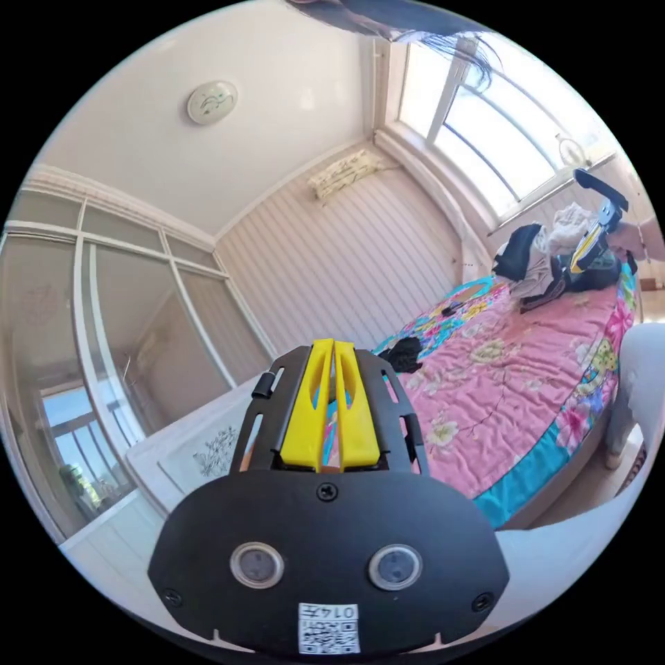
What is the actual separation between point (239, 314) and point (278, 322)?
0.62 meters

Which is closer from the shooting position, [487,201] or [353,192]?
[487,201]

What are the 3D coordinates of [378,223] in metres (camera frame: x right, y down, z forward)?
(0.628, -1.661, 2.488)

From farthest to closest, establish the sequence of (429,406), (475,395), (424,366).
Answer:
1. (424,366)
2. (429,406)
3. (475,395)

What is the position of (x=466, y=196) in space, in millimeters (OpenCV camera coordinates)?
(1725, -1865, 1789)

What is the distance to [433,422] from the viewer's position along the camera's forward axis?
0.63 metres

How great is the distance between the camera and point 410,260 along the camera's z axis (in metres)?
2.49

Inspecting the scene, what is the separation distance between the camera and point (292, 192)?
261.5cm

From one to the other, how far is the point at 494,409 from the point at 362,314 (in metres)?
2.26

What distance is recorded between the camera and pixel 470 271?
2164 millimetres

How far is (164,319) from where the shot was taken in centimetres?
142.1

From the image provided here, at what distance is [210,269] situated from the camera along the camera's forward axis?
8.167 feet

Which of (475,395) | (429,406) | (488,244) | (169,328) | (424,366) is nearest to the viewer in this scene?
(475,395)

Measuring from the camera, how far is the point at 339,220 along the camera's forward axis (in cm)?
256.2

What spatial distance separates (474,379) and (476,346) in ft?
0.91

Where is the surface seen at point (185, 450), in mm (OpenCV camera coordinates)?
(-839, 628, 796)

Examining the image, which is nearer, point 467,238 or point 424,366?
point 424,366

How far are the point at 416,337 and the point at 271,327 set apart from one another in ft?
6.86

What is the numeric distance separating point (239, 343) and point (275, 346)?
0.63 m

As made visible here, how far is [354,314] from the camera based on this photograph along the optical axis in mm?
2673

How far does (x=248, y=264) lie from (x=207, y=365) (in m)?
1.90

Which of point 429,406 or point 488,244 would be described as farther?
point 488,244

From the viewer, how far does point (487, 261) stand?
6.763ft
